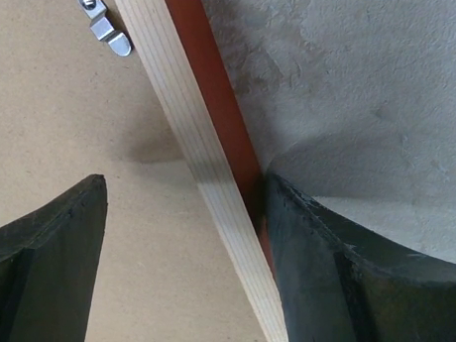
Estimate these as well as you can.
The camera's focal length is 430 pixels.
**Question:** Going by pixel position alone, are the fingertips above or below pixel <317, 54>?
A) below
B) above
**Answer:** A)

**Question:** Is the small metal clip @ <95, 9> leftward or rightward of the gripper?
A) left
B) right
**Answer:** A)

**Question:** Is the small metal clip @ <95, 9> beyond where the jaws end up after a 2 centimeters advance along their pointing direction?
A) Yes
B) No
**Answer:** A)

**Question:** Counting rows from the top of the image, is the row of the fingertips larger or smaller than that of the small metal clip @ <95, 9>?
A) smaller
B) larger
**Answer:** B)

